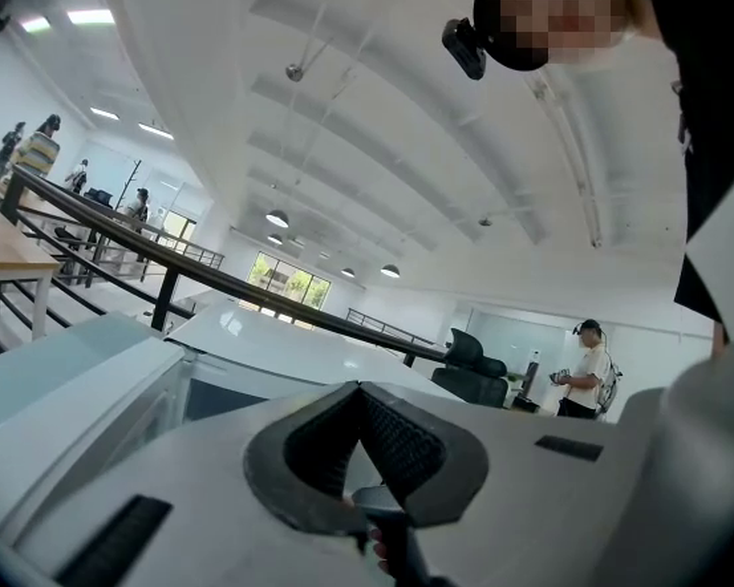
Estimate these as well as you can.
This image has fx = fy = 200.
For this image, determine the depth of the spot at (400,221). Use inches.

Roughly 187.8 in.

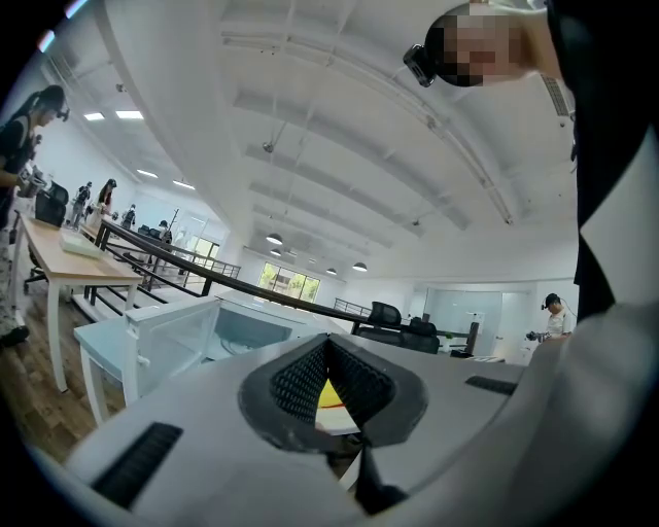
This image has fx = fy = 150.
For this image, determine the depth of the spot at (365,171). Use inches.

Roughly 118.1 in.

